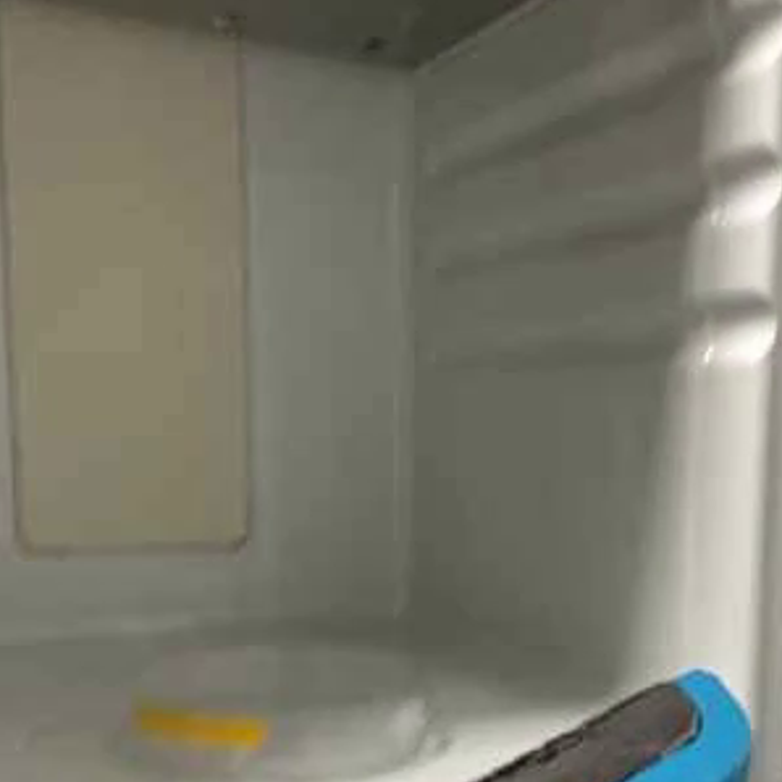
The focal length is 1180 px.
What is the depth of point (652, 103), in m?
0.387
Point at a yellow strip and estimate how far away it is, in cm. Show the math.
Location: (158, 720)
Edge pixels: (133, 720), (266, 735)
Apparent span = √((266 - 133)² + (735 - 720)²) = 134 px
Actual span ≈ 3.8 cm
Depth = focal length · actual span / apparent span = 1180 · 3.8 / 134 = 33.5 cm
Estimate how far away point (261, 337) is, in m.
0.526
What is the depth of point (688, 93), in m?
0.369
